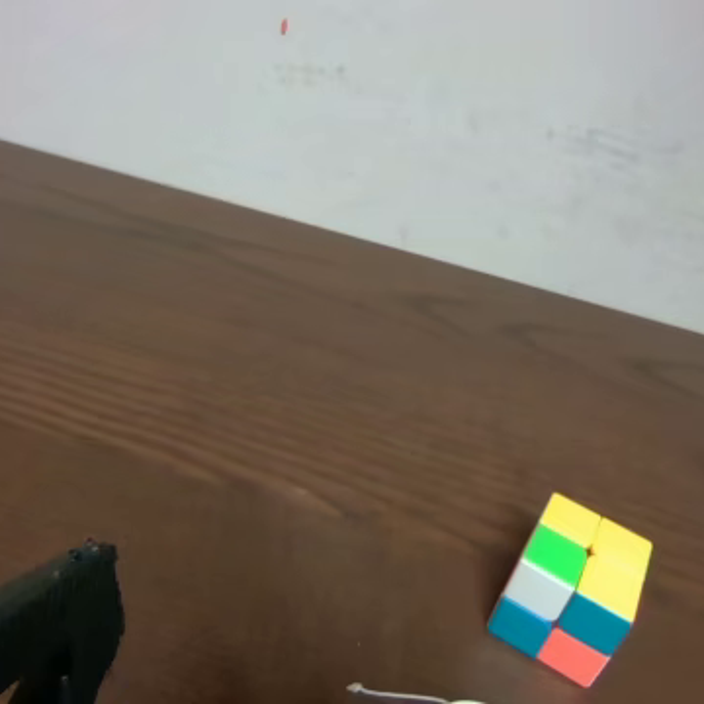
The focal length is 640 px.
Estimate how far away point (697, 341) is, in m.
0.613
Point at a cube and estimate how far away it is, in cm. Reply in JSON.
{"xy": [564, 613], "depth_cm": 26.0}
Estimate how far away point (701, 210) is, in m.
0.563
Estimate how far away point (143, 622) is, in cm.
25.2
